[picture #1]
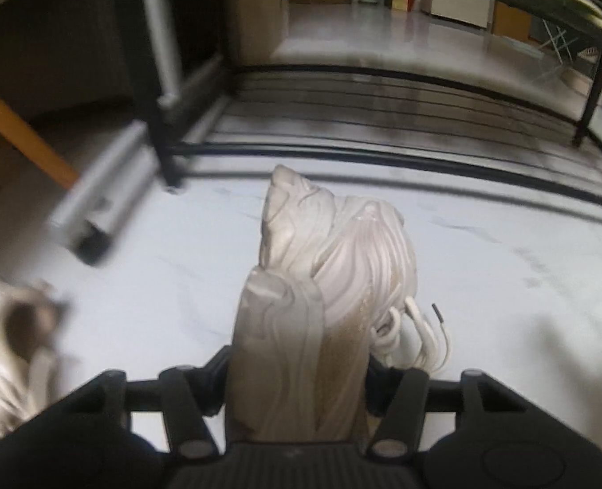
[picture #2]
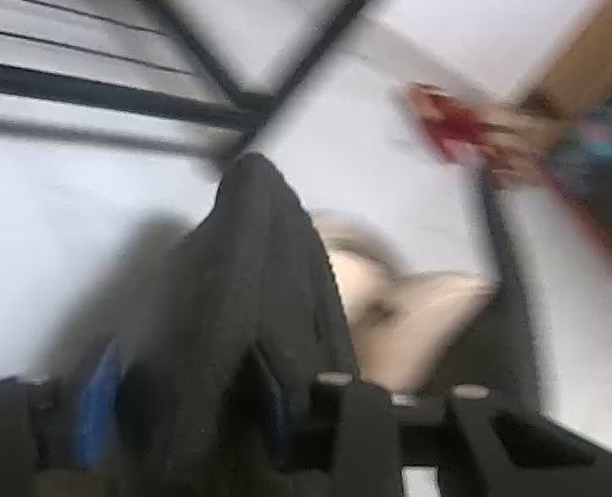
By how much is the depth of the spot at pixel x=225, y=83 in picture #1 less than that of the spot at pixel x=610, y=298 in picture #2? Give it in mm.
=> 768
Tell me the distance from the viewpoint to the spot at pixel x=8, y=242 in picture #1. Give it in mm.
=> 319
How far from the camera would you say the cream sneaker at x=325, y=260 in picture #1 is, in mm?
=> 128
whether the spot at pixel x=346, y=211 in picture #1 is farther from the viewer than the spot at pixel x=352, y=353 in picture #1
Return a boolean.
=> true
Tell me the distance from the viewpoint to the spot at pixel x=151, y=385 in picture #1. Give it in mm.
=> 92
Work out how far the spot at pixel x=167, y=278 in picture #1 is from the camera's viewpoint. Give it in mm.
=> 278
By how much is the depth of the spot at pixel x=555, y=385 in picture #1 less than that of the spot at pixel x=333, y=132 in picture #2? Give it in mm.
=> 493
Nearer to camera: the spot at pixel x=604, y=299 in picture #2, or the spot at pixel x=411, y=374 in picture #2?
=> spot at pixel x=411, y=374 in picture #2
